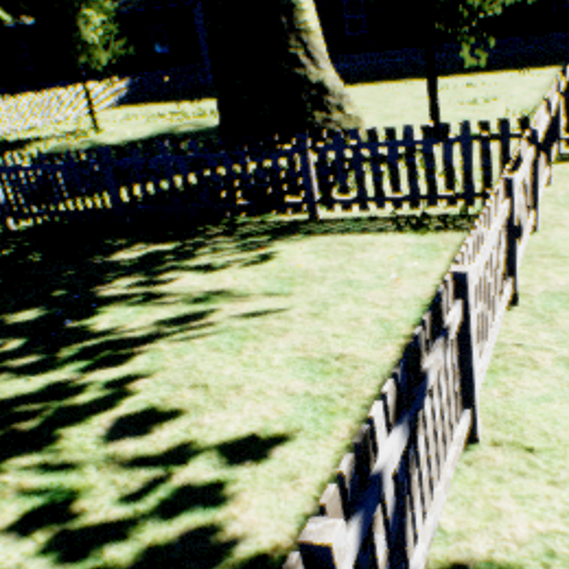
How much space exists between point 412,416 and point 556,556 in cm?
127

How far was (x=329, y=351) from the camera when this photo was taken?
6.58 meters

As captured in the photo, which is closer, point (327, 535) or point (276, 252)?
point (327, 535)

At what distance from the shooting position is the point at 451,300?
14.0 feet

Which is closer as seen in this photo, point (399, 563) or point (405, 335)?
point (399, 563)

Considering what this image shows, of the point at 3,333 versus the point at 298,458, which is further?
the point at 3,333

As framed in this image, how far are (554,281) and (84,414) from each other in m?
4.85

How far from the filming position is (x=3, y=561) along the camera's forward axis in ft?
14.9

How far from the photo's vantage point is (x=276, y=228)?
11078 millimetres

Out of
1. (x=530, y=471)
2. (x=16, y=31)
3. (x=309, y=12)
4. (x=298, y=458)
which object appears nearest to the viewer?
(x=530, y=471)

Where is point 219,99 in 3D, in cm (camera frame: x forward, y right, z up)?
(1776, -138, 430)

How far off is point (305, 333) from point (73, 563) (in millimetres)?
3315

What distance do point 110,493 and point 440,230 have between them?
613cm

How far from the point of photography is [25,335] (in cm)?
837

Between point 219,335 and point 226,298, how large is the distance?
1098mm

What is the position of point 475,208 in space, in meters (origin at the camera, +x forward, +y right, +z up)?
(10.39, 2.93, 1.10)

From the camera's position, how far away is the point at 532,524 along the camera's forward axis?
3827mm

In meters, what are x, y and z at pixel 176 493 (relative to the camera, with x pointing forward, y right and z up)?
(4.86, -0.72, -1.46)

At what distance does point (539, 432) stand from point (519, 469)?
47 centimetres

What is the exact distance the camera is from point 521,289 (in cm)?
717

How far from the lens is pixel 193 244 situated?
1097cm

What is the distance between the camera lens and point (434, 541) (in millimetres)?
3869

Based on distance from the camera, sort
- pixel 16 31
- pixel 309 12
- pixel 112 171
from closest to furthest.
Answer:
pixel 112 171 < pixel 309 12 < pixel 16 31
